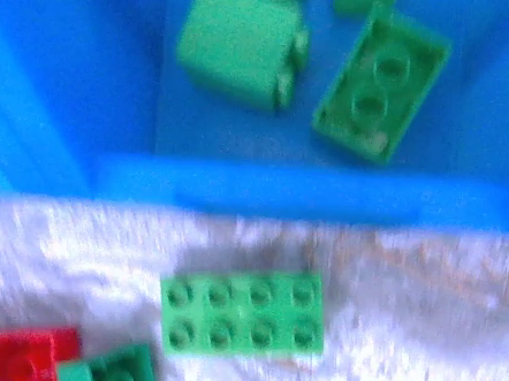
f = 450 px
is the long green brick at (243,312) too wide for a gripper opening of 2 centimeters?
yes
To land on the long green brick at (243,312), should the blue tray at (287,188) move up or down on screen?
down
